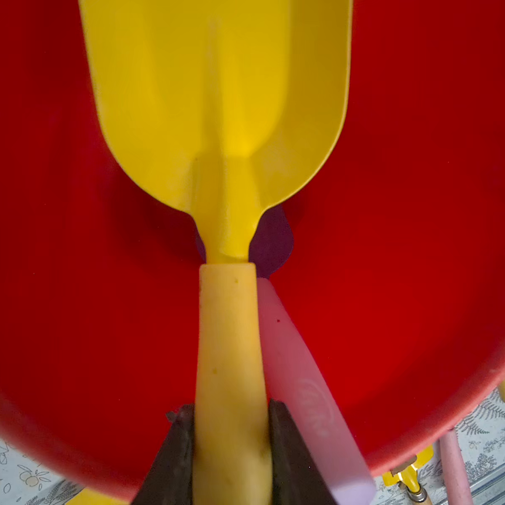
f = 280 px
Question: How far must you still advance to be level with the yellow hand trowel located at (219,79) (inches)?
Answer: 1.6

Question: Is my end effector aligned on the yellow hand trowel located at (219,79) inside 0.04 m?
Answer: no

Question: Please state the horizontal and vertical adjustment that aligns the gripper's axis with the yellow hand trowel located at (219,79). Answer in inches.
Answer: left: 0.1; up: 3.7

